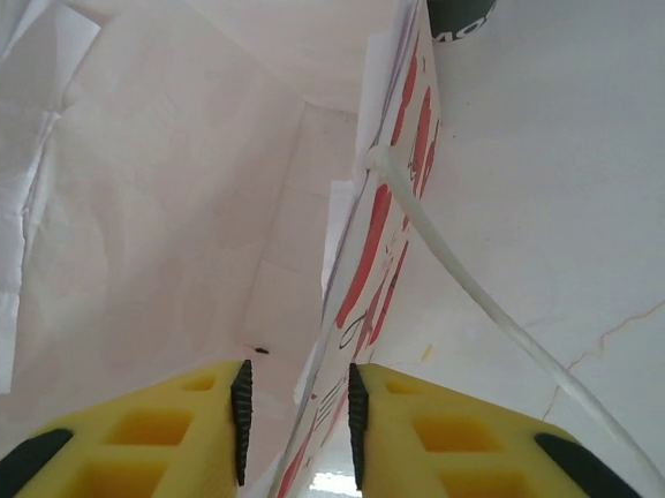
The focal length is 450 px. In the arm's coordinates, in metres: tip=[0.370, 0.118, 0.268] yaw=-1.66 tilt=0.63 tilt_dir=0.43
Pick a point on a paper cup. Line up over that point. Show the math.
Paper cup: at (461, 1)
Spot straight below the gripper: (415, 290)
Offset right in the image ≈ 0.035 m
Offset up in the image ≈ 0.173 m
Image right, in the arm's axes = (cos(yaw), sin(yaw)) = (cos(-1.66), sin(-1.66)) = (-0.089, -0.996)
Image up, in the arm's axes = (-sin(yaw), cos(yaw)) = (0.996, -0.089)
Move = offset right × image right + offset up × image up = 0.035 × (-0.089, -0.996) + 0.173 × (0.996, -0.089) = (0.169, -0.050) m
Goal = tip + move = (0.370, 0.118) + (0.169, -0.050) = (0.539, 0.068) m
Distance to move = √(0.169² + (-0.050)²) = 0.176 m
Lined up before the move (within 0.02 m)? 0.176 ≥ 0.02, so no
